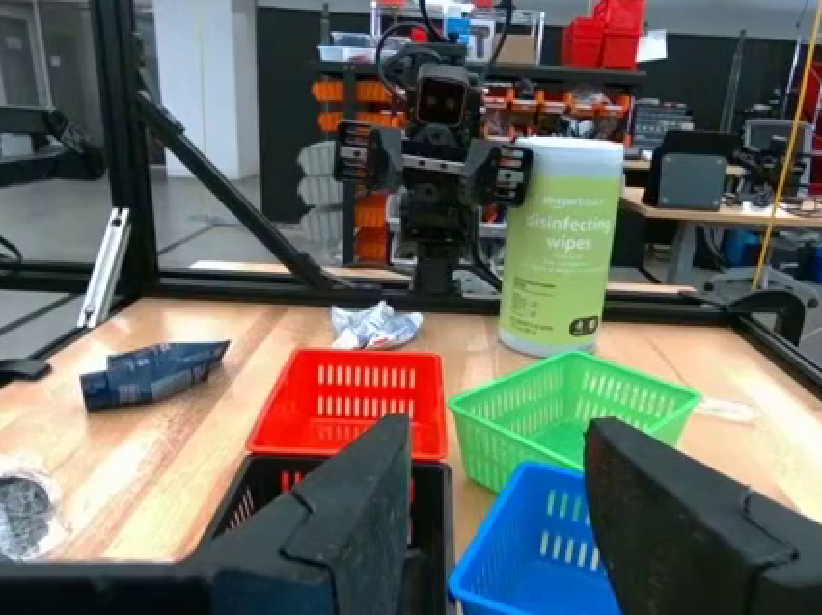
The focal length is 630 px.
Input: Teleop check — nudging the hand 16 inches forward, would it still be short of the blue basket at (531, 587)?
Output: no
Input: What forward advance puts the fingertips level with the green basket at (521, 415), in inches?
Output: 13.1 inches
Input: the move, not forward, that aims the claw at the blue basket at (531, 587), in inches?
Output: right: 1.7 inches / down: 7.5 inches
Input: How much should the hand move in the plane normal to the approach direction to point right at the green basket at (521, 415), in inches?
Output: right: 2.3 inches / down: 6.7 inches
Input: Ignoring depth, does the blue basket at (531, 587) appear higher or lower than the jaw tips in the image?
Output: lower
